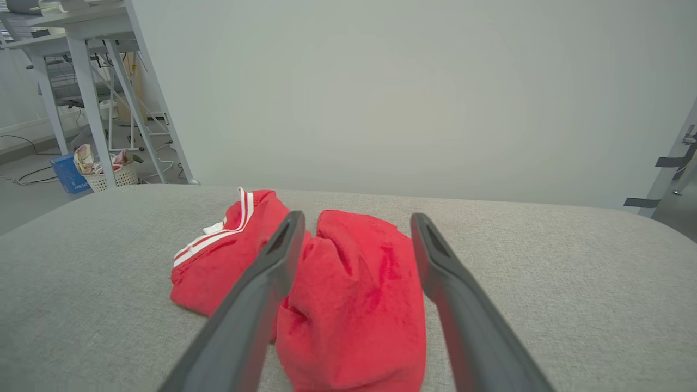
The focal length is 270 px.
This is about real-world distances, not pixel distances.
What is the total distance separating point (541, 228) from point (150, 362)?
1.480 ft

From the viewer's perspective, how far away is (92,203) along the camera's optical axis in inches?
19.44

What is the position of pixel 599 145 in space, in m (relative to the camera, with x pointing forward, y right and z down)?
(0.512, 0.500, -0.097)

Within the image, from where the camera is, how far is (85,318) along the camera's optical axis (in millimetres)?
253

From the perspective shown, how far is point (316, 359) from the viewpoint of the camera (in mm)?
163

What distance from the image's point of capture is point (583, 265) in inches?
11.12

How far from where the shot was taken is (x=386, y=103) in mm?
583

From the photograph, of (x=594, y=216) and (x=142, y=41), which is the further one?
(x=142, y=41)

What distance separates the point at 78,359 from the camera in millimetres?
217

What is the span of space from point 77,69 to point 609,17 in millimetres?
1545

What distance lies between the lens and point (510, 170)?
1.902ft

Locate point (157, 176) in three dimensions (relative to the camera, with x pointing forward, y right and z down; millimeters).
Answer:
(1579, -1132, -106)

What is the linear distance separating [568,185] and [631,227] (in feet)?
0.761

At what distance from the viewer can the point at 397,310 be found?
0.705ft

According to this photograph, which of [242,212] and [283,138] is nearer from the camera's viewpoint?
[242,212]

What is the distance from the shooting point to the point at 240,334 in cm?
6.2

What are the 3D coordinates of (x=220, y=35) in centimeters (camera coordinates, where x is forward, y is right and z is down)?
(61.1, -29.4, -36.9)

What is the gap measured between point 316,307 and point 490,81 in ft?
1.760

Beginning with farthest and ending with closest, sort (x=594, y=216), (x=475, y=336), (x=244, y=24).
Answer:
(x=244, y=24), (x=594, y=216), (x=475, y=336)

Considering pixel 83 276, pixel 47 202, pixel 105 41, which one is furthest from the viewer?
pixel 47 202

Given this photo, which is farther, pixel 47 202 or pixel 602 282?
pixel 47 202

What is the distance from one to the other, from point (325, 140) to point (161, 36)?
48.7 centimetres

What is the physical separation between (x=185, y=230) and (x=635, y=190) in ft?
2.790
